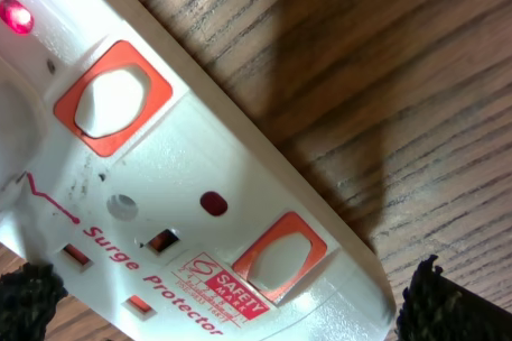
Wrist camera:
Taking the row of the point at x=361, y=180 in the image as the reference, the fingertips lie below it.
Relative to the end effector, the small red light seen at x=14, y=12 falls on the left.
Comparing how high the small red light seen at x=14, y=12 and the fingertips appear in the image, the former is higher.
